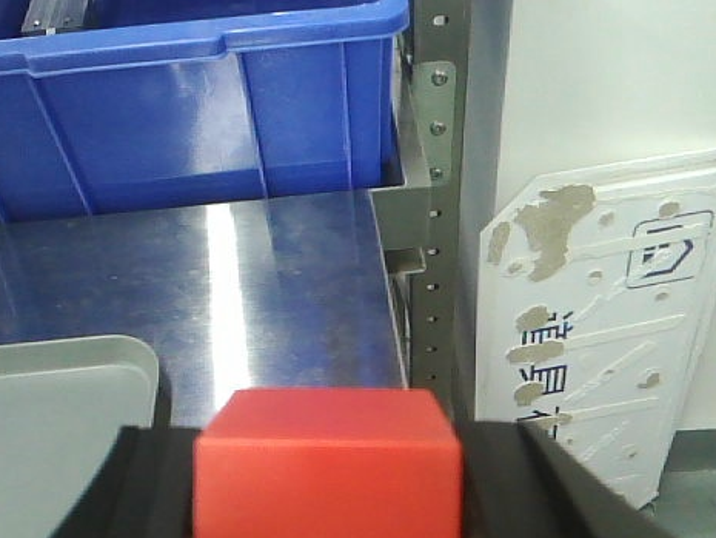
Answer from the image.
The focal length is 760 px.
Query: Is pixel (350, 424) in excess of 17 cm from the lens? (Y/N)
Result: N.
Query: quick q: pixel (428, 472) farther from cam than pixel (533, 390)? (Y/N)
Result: N.
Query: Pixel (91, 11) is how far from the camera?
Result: 72.1 cm.
